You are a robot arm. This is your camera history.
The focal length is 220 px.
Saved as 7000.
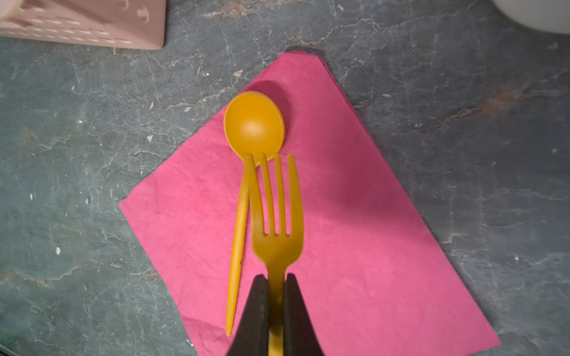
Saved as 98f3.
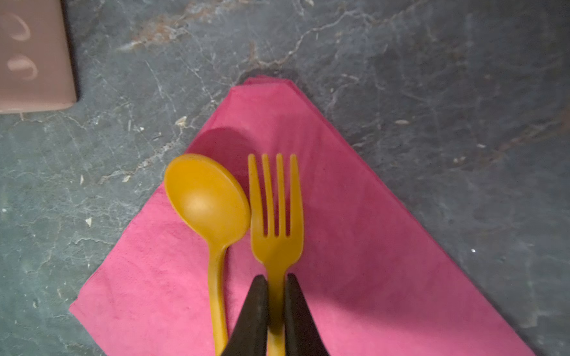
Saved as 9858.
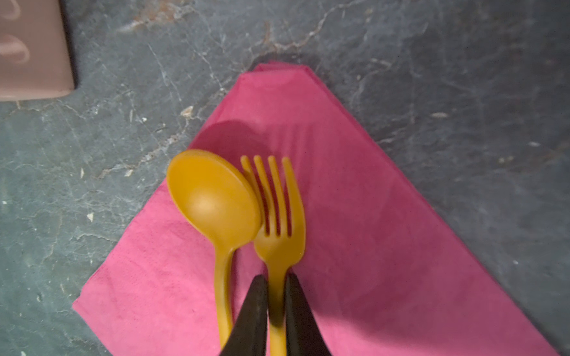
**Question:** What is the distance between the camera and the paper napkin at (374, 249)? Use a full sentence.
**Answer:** Relative to the camera, the paper napkin at (374, 249) sits at a depth of 0.087 m.

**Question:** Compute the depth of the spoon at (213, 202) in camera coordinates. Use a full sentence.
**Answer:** In camera coordinates, the spoon at (213, 202) has a depth of 0.085 m.

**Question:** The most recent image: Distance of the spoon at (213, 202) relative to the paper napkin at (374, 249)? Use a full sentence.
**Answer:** The distance from the paper napkin at (374, 249) to the spoon at (213, 202) is 0.065 m.

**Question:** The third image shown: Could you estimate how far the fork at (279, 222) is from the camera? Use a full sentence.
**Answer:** The fork at (279, 222) lies at roughly 0.090 m from the camera.

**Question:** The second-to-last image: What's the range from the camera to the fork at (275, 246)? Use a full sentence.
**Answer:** Relative to the camera, the fork at (275, 246) sits at a depth of 0.092 m.

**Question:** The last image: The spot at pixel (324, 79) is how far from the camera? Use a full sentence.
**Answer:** The distance between the lens and the spot at pixel (324, 79) is 0.078 m.

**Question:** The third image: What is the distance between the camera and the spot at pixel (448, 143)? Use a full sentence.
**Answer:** The camera sees the spot at pixel (448, 143) at a depth of 0.075 m.

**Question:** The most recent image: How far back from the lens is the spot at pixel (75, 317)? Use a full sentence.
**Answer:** From the lens, the spot at pixel (75, 317) is about 0.149 m away.

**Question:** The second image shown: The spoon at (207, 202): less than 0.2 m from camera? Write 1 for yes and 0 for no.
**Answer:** 1

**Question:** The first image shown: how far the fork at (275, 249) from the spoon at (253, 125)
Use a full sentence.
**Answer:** Measured in 3D, the distance from the fork at (275, 249) to the spoon at (253, 125) is 0.074 m.

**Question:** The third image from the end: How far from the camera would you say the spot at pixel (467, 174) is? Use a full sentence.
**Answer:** The spot at pixel (467, 174) lies at roughly 0.128 m from the camera.

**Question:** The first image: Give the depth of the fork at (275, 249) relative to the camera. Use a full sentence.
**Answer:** The fork at (275, 249) lies at roughly 0.092 m from the camera.

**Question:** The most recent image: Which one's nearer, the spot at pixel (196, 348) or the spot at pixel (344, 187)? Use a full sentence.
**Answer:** Of the spot at pixel (196, 348) and the spot at pixel (344, 187), nearest the camera position is the spot at pixel (344, 187).

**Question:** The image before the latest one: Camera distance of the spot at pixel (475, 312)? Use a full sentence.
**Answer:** From where the picture was taken, the spot at pixel (475, 312) is about 0.092 m away.

